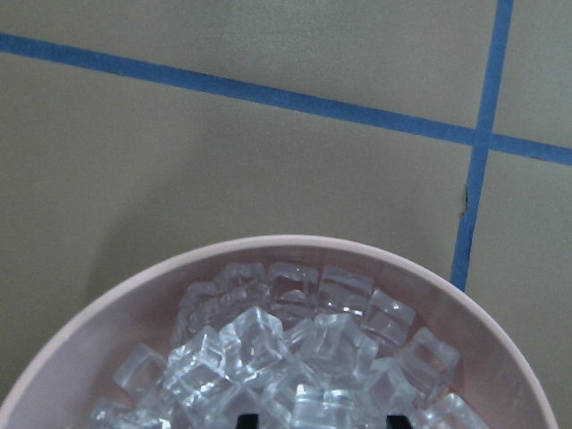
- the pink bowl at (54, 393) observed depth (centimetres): 14.9
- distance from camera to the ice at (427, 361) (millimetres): 183
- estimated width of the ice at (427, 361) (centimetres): 2.7
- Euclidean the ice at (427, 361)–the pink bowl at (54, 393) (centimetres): 15.0
